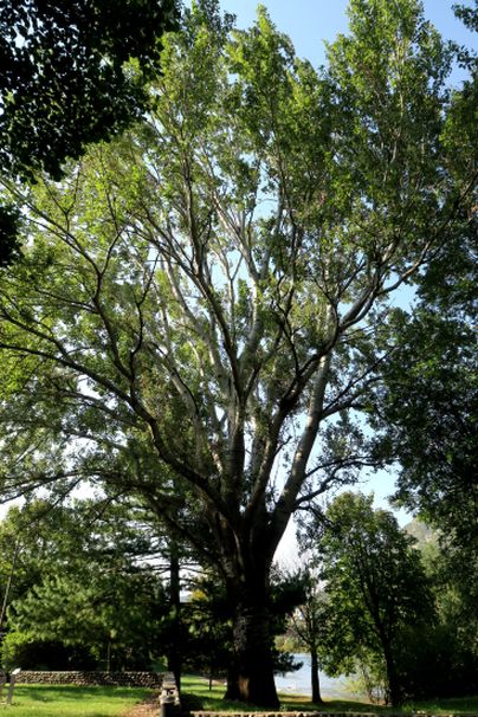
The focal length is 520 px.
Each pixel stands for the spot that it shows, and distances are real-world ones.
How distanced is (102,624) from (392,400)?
9463mm

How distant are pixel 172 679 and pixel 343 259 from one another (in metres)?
9.91

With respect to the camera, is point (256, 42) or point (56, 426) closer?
point (256, 42)

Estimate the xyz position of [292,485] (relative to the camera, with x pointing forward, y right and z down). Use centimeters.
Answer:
(1171, 121, 285)

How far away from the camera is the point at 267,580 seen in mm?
11273

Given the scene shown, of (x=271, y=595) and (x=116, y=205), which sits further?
(x=271, y=595)

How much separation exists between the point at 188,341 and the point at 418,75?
8848 millimetres

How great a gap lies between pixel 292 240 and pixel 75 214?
4389mm

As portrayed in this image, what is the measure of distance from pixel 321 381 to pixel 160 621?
7.92 metres

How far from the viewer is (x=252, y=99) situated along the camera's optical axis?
9.58 m

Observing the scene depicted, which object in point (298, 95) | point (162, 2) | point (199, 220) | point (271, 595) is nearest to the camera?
point (162, 2)

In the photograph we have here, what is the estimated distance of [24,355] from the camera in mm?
11180

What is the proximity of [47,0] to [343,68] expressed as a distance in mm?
6861

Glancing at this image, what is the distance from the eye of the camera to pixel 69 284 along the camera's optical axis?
37.7 feet

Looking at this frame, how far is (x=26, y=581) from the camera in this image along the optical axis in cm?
1933

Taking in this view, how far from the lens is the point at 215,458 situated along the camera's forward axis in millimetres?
12500

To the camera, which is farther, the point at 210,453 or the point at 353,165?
the point at 210,453

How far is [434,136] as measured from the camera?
10484 millimetres

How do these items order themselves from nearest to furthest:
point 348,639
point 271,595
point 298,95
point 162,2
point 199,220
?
point 162,2, point 298,95, point 199,220, point 271,595, point 348,639

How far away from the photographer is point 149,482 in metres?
14.5

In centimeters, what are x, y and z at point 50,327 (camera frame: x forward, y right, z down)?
(1208, -436, -72)

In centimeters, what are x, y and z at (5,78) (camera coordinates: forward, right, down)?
(533, -238, -285)

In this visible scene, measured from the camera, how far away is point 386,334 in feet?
42.2
